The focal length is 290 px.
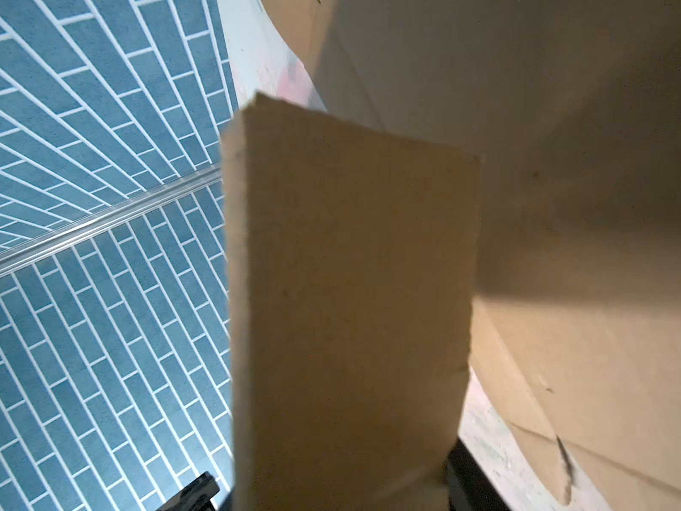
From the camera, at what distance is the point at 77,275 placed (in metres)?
0.708

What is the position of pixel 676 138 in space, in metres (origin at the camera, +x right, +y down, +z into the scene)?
(0.080, -0.026, 0.064)

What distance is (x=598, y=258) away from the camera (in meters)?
0.091

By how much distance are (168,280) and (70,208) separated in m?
0.229

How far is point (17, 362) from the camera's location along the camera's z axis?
0.660m

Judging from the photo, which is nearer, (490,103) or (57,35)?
(490,103)

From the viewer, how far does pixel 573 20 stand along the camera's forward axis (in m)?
0.073

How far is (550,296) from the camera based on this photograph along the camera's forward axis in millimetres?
115

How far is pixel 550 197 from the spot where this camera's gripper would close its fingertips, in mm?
101

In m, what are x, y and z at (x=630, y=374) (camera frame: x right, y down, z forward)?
(0.106, 0.041, 0.097)

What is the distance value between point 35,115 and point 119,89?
10.8 cm

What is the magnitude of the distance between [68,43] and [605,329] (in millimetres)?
564

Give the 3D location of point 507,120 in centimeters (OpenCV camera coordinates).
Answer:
(6.0, -4.5, 10.1)

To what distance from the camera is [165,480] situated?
681 mm

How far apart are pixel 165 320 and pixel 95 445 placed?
284mm

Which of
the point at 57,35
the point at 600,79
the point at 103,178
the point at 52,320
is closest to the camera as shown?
the point at 600,79

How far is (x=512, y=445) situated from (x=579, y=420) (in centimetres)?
9.6

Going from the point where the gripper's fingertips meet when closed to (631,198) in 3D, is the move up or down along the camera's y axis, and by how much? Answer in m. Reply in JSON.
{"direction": "up", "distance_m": 0.070}

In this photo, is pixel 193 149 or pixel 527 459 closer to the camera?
pixel 527 459

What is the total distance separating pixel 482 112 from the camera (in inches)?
4.28

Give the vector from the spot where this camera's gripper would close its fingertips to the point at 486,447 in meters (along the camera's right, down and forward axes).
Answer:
(0.129, 0.110, 0.158)

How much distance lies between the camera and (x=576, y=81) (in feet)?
0.256

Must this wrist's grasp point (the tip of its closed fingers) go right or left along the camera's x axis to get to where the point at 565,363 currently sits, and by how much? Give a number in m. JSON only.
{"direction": "right", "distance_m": 0.098}

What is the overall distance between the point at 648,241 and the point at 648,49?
46 millimetres

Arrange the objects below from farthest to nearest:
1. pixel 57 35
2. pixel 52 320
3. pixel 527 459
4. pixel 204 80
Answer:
pixel 52 320 → pixel 204 80 → pixel 57 35 → pixel 527 459

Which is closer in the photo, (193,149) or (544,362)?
(544,362)

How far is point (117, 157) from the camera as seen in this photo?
23.00 inches
